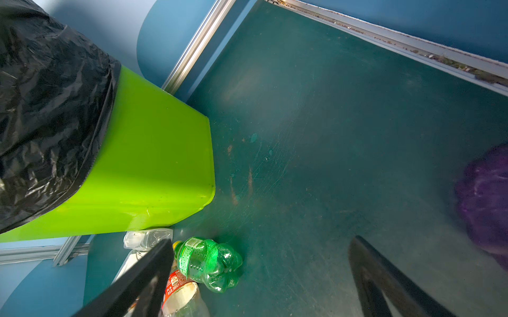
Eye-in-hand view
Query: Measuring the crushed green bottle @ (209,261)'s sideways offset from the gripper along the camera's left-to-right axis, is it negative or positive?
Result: Negative
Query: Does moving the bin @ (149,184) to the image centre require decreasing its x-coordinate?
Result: No
